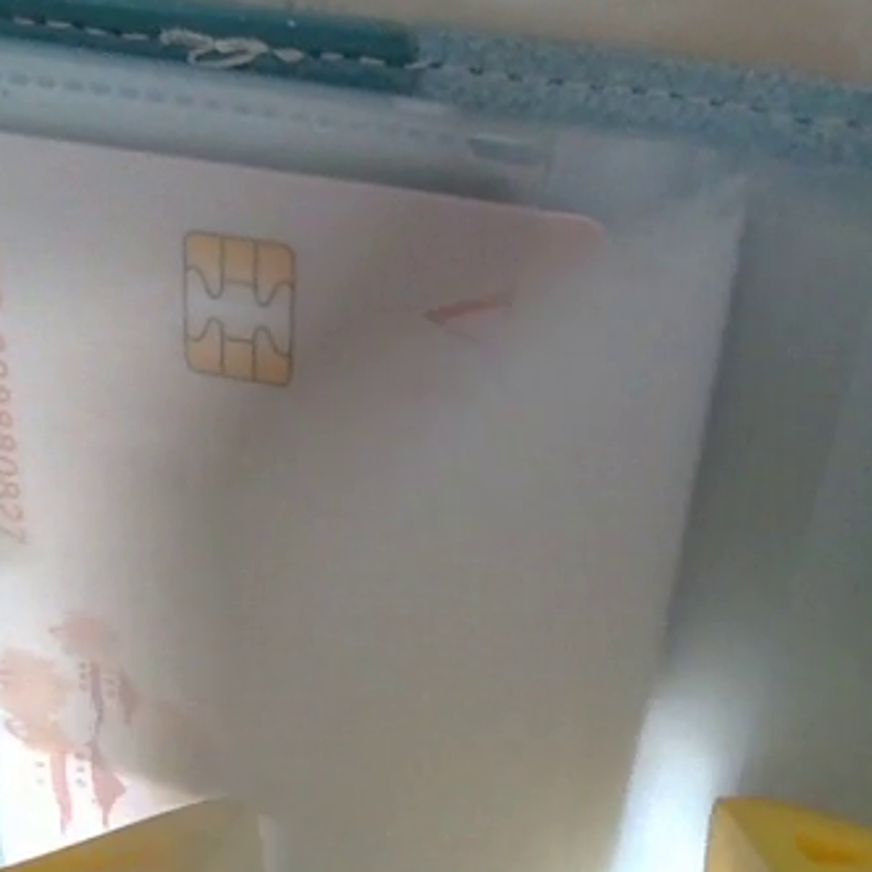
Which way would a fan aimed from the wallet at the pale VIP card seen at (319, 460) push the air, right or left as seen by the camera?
left
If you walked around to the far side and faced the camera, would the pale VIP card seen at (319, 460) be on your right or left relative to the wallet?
right
